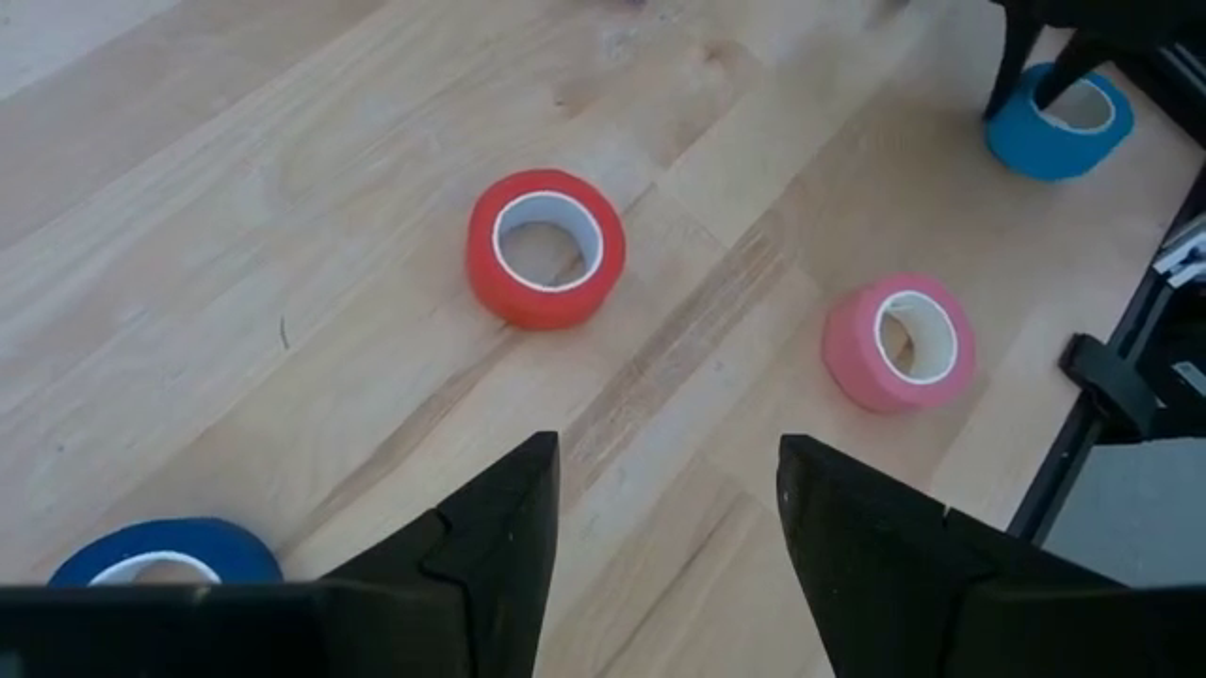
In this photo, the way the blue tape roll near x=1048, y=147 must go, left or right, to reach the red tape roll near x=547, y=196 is left.
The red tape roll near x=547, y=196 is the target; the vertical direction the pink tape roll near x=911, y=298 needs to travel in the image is up.
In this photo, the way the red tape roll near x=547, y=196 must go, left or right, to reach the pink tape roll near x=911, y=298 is right.
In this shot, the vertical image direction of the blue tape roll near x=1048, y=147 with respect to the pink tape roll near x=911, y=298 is up.
